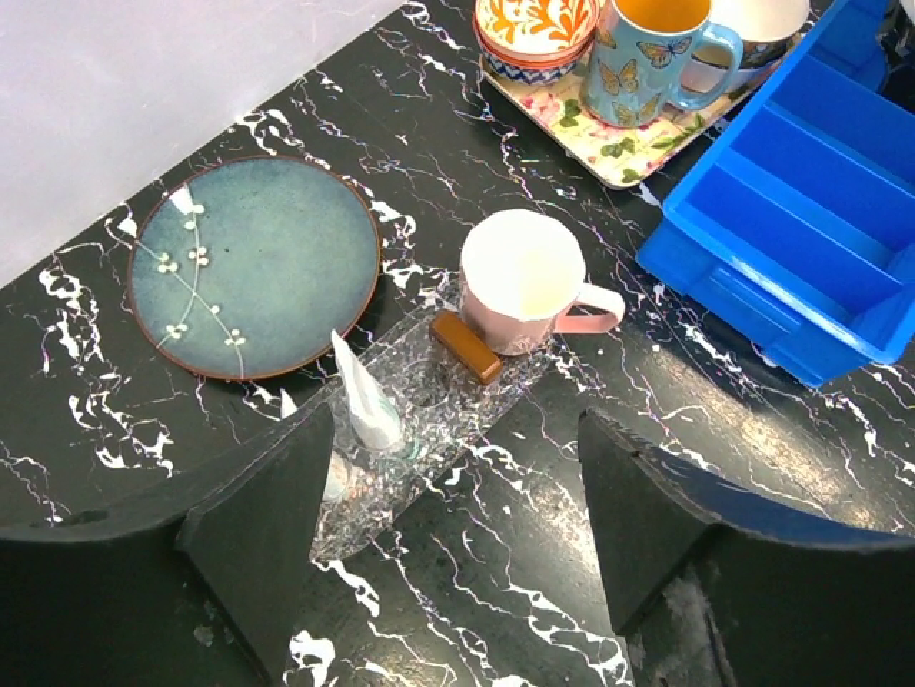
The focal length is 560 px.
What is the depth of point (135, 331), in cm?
47.5
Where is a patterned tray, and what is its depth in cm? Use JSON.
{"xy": [621, 156], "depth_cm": 54.4}
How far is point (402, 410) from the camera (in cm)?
38.7
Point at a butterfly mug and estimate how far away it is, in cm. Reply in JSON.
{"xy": [646, 39], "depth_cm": 44.9}
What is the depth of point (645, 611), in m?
0.095
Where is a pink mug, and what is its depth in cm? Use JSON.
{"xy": [522, 261], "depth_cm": 37.6}
